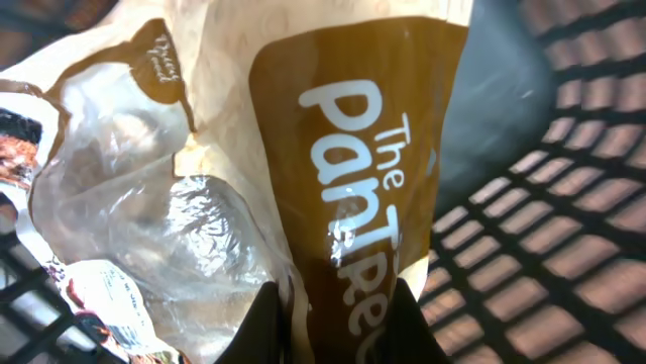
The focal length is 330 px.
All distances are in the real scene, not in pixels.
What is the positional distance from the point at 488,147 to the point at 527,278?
0.118 meters

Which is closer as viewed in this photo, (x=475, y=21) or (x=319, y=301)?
(x=319, y=301)

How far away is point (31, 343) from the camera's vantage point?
0.201 meters

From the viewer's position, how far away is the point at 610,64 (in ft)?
0.615

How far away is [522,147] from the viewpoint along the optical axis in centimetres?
23.9

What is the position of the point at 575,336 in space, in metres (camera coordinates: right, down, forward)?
(0.100, 0.061, 0.129)

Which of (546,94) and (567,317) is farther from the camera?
(546,94)

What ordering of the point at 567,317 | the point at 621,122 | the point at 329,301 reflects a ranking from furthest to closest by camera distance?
the point at 621,122 → the point at 567,317 → the point at 329,301

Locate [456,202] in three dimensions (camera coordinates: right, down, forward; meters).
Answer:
(0.101, 0.015, 0.251)

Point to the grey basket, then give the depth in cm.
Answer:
[565,233], 16.6 cm

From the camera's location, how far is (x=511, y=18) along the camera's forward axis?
0.227 metres

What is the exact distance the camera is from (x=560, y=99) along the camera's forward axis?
226 millimetres

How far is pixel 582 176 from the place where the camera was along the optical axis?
183 millimetres

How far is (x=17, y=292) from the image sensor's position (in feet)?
0.688

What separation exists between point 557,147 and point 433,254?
0.352ft

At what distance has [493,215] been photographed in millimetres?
212

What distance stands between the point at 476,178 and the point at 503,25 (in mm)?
110

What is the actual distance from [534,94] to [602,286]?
0.501 ft
